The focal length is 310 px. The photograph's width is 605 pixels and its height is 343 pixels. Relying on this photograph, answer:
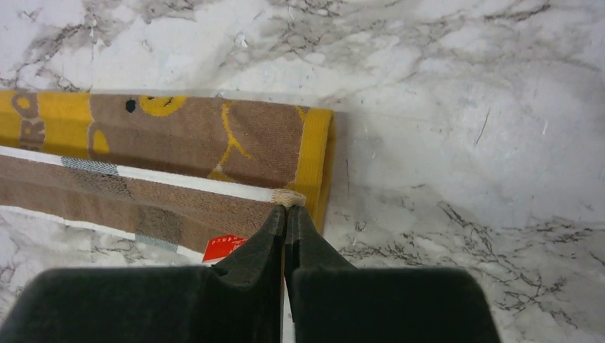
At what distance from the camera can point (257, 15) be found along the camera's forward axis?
8.34 inches

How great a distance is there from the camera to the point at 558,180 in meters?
0.167

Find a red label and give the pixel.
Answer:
(223, 247)

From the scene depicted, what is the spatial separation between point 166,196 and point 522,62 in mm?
231

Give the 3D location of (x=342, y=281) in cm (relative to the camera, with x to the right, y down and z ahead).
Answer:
(0.4, 1.1, 3.3)

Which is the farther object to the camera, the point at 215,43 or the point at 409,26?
the point at 215,43

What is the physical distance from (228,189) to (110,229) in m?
0.167

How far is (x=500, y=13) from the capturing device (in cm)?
16.7

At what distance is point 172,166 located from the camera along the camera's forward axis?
240mm

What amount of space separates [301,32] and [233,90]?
0.206 feet

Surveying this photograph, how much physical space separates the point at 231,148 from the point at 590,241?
22.0cm

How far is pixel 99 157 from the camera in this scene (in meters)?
0.263

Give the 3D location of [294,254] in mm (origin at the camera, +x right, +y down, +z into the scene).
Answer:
(-3, 23, 90)

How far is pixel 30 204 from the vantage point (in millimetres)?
296

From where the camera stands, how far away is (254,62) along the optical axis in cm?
21.7

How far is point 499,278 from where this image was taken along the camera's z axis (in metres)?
0.181

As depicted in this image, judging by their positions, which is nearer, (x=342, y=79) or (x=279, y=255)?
(x=279, y=255)

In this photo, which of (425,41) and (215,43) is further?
(215,43)
